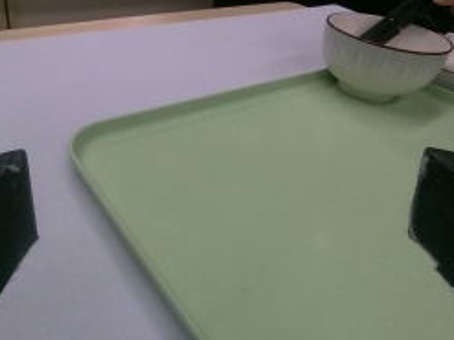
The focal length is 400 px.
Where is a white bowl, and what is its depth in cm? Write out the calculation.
Position in the image: (381, 72)
Endpoints: (324, 46), (436, 74)
Size in pixels = √((436 − 324)² + (74 − 46)²) = 115 px
Physical size ≈ 10.1 cm
Depth = focal length × physical size / size in pixels = 400 × 10.1 / 115 = 35.1 cm
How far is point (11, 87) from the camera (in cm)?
35.9
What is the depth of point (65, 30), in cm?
57.9
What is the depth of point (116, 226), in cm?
22.0
